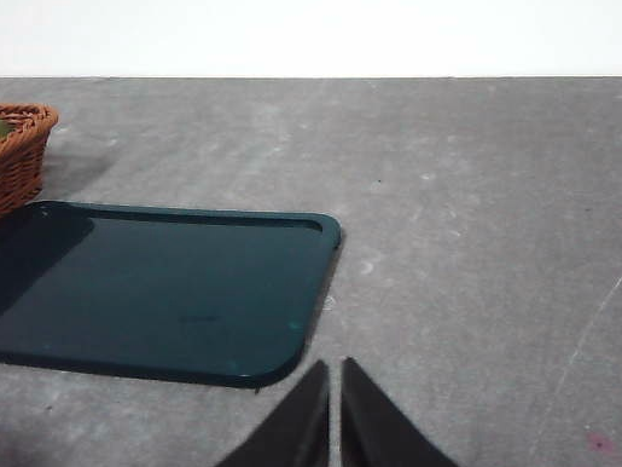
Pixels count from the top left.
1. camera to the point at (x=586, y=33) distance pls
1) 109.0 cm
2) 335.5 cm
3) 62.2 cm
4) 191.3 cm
3
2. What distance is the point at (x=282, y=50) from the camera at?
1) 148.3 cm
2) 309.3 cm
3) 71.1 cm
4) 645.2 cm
3
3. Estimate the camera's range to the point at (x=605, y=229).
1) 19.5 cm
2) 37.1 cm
2
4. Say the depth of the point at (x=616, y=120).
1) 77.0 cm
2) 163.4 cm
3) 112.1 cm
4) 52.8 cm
4
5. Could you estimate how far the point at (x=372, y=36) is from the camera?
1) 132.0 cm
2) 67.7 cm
2
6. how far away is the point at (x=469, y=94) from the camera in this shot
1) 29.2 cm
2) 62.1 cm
2
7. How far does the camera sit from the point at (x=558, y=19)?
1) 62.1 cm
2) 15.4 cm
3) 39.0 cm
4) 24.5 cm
1
